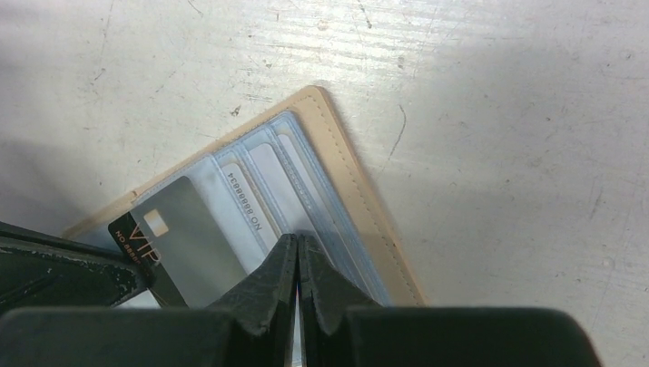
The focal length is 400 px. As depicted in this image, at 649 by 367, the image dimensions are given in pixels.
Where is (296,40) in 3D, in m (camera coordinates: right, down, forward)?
(-0.011, -0.053, 0.146)

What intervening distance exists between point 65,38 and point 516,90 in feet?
0.61

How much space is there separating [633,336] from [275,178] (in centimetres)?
14.0

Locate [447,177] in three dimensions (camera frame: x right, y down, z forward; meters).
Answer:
(0.044, -0.002, 0.144)

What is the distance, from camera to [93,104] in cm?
17.6

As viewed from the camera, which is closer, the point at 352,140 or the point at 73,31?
the point at 352,140

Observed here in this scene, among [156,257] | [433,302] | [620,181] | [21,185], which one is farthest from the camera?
[21,185]

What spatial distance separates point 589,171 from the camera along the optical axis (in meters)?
0.13

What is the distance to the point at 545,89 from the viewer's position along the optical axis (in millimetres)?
129

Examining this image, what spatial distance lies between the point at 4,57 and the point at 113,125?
0.07 metres

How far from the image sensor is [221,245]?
0.17 m

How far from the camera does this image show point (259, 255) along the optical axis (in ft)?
0.54

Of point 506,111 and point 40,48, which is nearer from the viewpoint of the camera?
point 506,111

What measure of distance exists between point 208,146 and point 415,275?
0.328 feet

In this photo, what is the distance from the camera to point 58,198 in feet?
0.64

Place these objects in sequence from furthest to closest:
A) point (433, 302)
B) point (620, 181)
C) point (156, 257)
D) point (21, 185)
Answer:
point (21, 185) → point (156, 257) → point (433, 302) → point (620, 181)

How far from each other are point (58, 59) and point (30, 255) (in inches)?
3.53

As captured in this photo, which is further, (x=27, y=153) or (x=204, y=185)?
(x=27, y=153)

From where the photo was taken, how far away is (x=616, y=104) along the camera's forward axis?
0.412ft

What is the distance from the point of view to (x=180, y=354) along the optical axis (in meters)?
0.03

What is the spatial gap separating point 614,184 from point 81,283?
8.10 inches

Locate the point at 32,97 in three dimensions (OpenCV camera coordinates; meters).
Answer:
(-0.143, -0.042, 0.185)

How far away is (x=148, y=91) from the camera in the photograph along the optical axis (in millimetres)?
167
